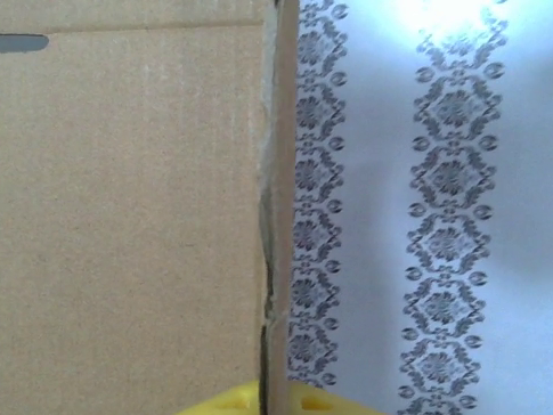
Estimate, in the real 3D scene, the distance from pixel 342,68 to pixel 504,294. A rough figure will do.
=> Roughly 0.25 meters
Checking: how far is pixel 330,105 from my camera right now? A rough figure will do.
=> Roughly 0.43 meters
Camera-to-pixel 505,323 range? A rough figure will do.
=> Roughly 0.40 meters
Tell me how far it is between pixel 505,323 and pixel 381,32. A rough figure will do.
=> Roughly 0.28 meters
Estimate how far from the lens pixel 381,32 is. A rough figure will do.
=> Roughly 0.41 meters
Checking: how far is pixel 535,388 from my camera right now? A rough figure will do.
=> Roughly 0.39 meters
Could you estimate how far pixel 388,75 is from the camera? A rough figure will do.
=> Roughly 0.41 meters
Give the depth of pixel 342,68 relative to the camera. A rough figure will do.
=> Roughly 0.43 meters
